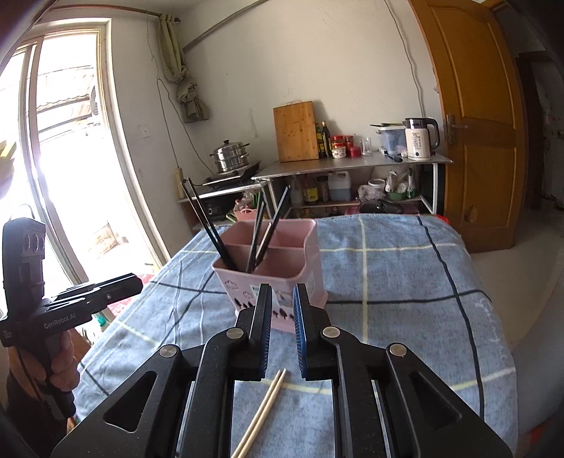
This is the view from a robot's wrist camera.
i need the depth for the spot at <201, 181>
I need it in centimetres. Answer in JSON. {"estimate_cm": 170.7}
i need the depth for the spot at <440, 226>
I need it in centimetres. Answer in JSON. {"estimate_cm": 42.7}
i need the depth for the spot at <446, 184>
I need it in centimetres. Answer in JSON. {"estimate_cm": 101.5}
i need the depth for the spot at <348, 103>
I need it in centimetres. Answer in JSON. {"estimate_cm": 126.3}
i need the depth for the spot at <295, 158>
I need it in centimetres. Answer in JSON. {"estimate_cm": 151.3}
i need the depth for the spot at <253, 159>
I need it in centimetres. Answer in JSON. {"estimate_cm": 167.8}
